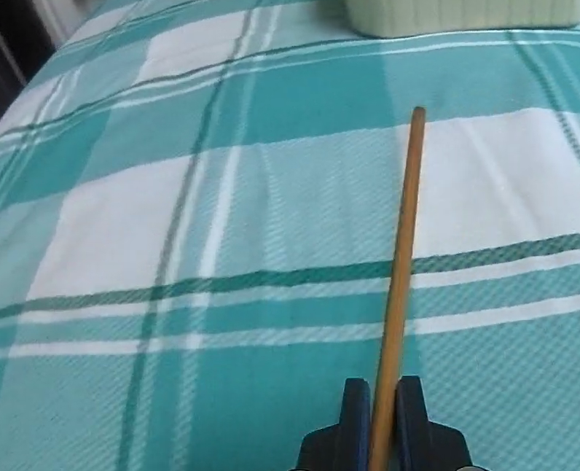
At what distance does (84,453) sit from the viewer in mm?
133

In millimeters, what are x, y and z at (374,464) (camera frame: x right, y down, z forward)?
(20, 59, 104)

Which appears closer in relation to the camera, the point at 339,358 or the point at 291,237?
the point at 339,358

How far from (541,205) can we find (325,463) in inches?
4.82

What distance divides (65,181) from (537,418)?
10.20 inches

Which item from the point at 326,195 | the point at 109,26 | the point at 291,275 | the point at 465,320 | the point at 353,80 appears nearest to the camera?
the point at 465,320

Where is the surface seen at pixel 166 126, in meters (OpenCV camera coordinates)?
(-0.072, -0.062, 0.246)

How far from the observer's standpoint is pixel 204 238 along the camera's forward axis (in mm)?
180

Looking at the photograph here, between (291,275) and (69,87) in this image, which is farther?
(69,87)

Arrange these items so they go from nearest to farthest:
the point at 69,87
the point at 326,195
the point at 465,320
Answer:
the point at 465,320 < the point at 326,195 < the point at 69,87

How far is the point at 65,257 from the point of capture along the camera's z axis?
200 mm

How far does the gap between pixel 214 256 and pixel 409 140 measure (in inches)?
3.73

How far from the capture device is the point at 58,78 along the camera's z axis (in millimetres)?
370

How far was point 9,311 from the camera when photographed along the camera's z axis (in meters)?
0.189

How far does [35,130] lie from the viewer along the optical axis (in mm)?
311

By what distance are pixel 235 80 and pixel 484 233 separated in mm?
177

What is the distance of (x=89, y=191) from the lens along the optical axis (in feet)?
0.748

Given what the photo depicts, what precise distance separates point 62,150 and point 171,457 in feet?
0.732

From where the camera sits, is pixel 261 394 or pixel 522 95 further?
pixel 522 95

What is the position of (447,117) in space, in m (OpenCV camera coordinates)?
(0.069, -0.055, 0.192)

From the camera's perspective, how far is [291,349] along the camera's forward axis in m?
0.139

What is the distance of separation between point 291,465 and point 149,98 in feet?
0.789

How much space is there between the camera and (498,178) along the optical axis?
16.1 centimetres
